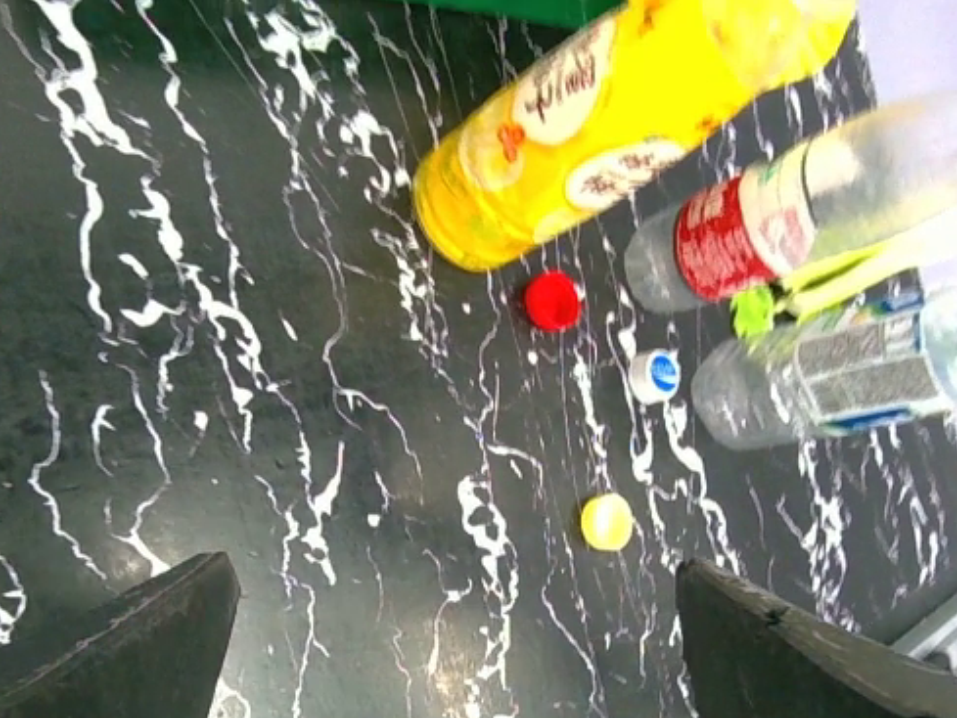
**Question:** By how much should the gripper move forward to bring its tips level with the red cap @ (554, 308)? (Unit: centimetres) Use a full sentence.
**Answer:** Looking down the gripper's axis, the fingertips are behind the red cap @ (554, 308) by 27.1 centimetres.

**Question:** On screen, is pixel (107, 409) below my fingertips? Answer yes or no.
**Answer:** No.

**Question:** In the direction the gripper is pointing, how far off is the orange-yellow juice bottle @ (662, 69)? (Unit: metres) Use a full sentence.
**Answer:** Only counting the approach direction, the orange-yellow juice bottle @ (662, 69) is forward of the fingertip plane by 0.204 metres.

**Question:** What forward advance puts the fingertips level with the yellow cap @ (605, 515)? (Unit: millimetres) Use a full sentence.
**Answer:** In the gripper's forward direction, the gap from the tips to the yellow cap @ (605, 515) measures 179 millimetres.

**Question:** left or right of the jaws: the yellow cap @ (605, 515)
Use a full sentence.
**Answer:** In this image, the yellow cap @ (605, 515) sits on the gripper's right.

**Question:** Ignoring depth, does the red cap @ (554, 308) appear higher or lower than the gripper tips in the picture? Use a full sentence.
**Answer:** The red cap @ (554, 308) is higher in the picture.

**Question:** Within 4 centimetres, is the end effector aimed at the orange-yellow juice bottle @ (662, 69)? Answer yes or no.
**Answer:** no

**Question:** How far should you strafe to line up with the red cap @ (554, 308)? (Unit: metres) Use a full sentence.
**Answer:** Measured sideways from the fingers, the position of the red cap @ (554, 308) is 0.055 metres to the right.

